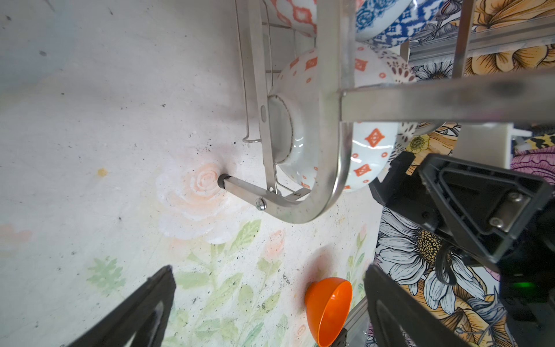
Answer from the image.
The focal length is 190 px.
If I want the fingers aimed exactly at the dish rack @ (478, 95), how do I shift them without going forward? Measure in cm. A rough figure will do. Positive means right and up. +6, +8
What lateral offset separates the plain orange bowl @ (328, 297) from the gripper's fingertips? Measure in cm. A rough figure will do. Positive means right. +10
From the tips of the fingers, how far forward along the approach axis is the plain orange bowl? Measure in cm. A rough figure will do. 14
